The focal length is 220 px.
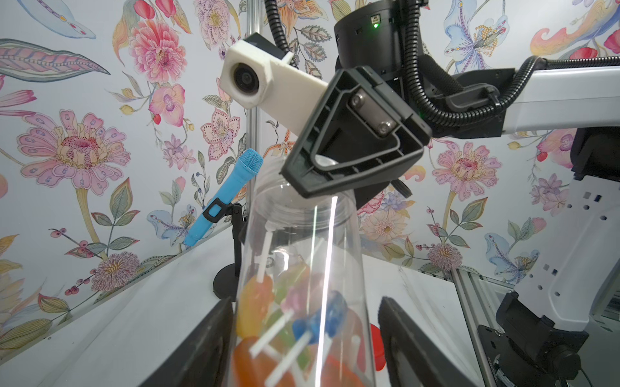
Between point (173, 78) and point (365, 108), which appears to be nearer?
point (365, 108)

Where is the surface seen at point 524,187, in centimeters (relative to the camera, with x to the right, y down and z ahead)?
(56.6, -0.4, 56.4)

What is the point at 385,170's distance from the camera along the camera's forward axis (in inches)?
4.34

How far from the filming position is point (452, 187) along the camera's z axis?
627 millimetres

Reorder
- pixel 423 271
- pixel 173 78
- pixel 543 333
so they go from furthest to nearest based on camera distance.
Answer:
1. pixel 423 271
2. pixel 173 78
3. pixel 543 333

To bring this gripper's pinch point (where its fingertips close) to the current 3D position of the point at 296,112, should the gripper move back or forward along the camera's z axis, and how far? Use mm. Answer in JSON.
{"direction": "forward", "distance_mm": 64}

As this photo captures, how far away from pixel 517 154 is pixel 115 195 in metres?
0.96

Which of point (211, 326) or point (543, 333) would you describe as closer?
point (211, 326)

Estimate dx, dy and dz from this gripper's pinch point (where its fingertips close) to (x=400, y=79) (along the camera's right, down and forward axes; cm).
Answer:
(7.8, -13.6, 8.6)

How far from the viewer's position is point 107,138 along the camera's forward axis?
0.43 meters

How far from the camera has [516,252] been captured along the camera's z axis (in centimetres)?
60.1

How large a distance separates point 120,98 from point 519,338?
0.81 m

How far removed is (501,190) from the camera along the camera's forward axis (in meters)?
0.58

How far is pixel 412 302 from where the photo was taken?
0.53m

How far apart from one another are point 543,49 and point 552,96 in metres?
0.49

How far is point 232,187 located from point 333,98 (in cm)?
37.4

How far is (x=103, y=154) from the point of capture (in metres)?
0.43

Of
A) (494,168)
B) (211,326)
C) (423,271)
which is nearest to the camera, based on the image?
(211,326)

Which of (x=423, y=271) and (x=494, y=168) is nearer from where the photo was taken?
(x=494, y=168)

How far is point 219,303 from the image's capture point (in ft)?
0.29

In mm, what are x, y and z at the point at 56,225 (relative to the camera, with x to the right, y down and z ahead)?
(-447, 61, 385)

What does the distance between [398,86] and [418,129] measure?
7.8 cm

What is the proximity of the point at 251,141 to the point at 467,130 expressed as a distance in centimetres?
75.7

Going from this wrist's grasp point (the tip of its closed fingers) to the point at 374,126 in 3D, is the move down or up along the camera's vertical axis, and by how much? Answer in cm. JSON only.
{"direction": "up", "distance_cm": 8.3}

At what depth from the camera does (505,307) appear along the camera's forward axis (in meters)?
0.35

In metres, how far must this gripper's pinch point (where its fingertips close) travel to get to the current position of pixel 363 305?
0.02

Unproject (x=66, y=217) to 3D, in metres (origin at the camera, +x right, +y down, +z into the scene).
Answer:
(-0.441, 0.049, 0.397)
